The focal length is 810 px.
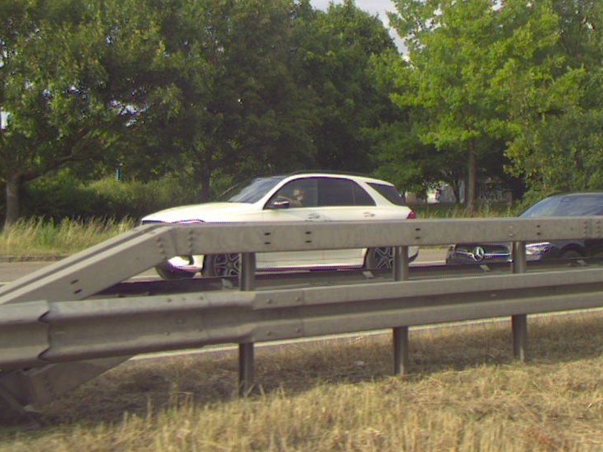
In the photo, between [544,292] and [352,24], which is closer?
[544,292]

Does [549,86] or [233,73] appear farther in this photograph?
[549,86]

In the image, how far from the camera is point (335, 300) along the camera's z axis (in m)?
5.58

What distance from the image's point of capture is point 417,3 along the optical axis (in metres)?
37.1

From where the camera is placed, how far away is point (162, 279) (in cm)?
567

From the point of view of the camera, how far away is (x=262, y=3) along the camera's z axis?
33.5 metres

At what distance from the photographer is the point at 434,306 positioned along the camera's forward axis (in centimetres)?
600

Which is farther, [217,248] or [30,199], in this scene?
[30,199]

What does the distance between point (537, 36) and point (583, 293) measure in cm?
3156

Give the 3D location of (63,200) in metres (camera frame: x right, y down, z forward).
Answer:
(-10.37, -1.05, 34.17)

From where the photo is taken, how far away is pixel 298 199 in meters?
12.7

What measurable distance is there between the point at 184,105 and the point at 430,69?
12.7m

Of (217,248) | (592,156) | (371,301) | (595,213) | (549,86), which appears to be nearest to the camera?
(217,248)

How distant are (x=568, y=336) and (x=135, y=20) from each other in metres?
20.3

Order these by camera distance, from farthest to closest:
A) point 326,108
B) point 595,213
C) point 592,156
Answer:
point 326,108
point 592,156
point 595,213

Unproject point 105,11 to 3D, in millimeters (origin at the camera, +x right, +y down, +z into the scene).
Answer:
(-6435, -6757, 25463)

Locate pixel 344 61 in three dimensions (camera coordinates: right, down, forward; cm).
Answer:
(236, -884, 4489)

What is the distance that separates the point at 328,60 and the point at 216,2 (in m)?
10.3

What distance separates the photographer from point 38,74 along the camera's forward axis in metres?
23.6

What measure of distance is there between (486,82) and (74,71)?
19.7 meters

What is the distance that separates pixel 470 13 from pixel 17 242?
24992 mm

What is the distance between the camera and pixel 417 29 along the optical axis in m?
37.1

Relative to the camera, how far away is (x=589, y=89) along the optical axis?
119ft
